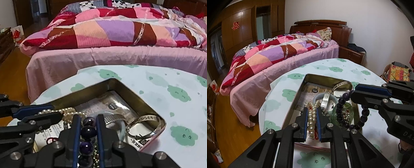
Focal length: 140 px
The z-distance from the camera to the surface at column 74, row 26 is 0.885m.
Between the surface at column 35, row 96 and the surface at column 85, row 113, the more distant from the lens is the surface at column 35, row 96.
The surface at column 36, row 9 is at a depth of 3.553m.
A string stretched from the surface at column 74, row 26 to the surface at column 85, row 113 would measure 0.794m.
Measured from the camera, the surface at column 67, row 14 is 1.354m away.
The surface at column 169, row 33 is at a depth of 0.957m.
The surface at column 55, row 48 sits 0.804m from the camera.
